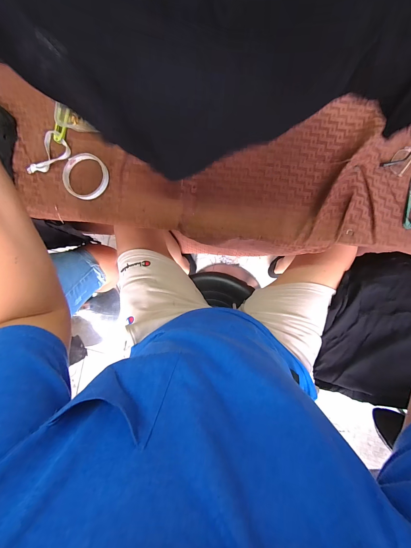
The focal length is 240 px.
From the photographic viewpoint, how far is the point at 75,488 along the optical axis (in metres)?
0.198

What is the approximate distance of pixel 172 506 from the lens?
0.620ft

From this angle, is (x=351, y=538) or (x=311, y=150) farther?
(x=311, y=150)

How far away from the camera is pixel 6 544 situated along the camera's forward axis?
164mm

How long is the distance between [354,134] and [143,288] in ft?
1.734

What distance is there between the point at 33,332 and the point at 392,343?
2.116 feet

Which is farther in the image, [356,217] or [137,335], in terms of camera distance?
[137,335]

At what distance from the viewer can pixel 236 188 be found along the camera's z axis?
45.8 cm

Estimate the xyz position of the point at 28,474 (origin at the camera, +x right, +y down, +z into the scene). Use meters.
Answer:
(-0.134, 0.152, 0.195)

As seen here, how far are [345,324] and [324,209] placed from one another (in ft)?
0.884

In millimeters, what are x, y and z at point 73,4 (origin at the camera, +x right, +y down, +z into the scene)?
(-111, -228, 198)

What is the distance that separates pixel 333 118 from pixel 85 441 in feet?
1.974

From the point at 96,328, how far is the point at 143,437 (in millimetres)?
1082

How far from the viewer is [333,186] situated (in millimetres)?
425

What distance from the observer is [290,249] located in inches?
18.92

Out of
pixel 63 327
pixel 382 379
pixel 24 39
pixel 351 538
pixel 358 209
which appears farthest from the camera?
pixel 382 379

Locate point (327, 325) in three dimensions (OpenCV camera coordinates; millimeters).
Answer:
(281, 114, 542)

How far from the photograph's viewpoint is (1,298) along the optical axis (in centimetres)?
28.8

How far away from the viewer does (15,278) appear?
28.8cm

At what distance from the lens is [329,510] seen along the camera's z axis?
188mm

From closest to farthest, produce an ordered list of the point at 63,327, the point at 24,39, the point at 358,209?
the point at 24,39 < the point at 63,327 < the point at 358,209

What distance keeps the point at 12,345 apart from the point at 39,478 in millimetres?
135

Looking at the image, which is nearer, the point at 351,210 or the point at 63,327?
the point at 63,327
